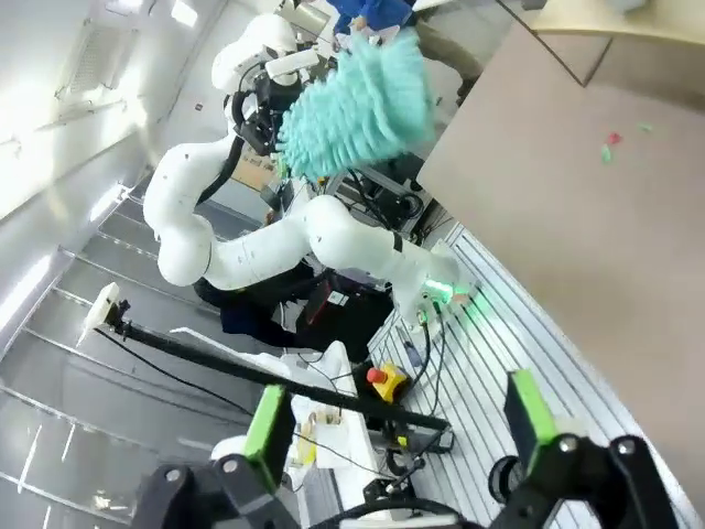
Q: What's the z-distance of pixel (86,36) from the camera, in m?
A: 1.84
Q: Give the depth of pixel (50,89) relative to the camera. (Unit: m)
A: 1.79
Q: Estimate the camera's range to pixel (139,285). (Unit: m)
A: 3.61
